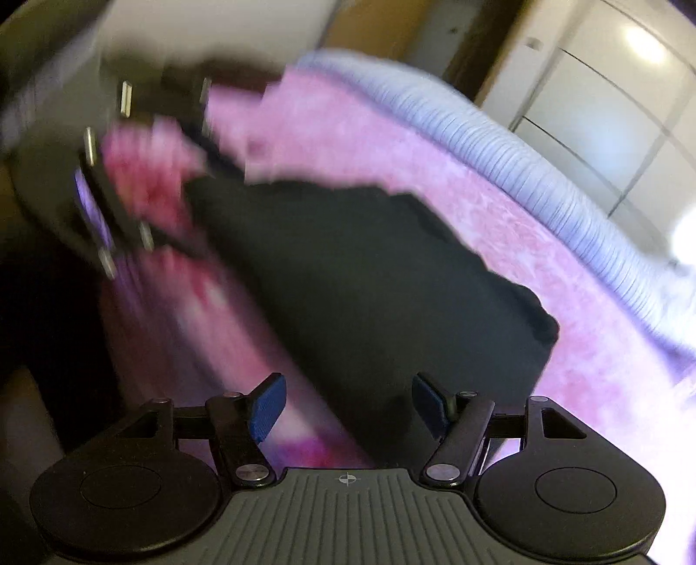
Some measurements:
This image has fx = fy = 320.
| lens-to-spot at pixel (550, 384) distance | 0.292 metres |
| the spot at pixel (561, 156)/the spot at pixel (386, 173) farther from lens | the spot at pixel (561, 156) |
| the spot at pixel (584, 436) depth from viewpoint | 0.061 metres |
